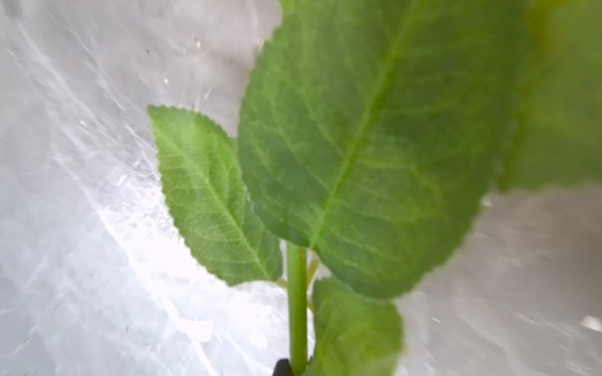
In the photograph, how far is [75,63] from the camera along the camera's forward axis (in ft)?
0.41

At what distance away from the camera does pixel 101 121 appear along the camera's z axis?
0.427ft

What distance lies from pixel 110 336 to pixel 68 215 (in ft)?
0.17

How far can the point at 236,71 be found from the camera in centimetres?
13.0

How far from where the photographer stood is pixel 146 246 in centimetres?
14.0

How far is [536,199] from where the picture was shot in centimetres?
14.6

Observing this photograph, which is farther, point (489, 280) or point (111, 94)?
point (489, 280)

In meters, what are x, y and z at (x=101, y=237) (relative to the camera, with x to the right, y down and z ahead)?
(-0.084, 0.019, 0.138)

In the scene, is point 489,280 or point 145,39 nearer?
point 145,39

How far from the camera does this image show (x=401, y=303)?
0.493 feet

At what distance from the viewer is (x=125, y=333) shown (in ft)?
0.48

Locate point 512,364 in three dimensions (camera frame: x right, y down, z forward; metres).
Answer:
(0.099, 0.077, 0.159)

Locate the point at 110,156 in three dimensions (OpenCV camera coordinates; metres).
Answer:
(-0.077, -0.012, 0.133)

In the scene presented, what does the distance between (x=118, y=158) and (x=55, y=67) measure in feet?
0.13

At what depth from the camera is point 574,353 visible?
0.16 metres

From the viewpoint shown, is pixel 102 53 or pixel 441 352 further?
pixel 441 352

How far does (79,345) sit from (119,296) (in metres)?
0.03

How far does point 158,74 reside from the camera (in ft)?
0.42

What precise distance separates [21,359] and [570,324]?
0.25m

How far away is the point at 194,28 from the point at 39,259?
111 millimetres

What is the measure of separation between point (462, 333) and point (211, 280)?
0.12 metres
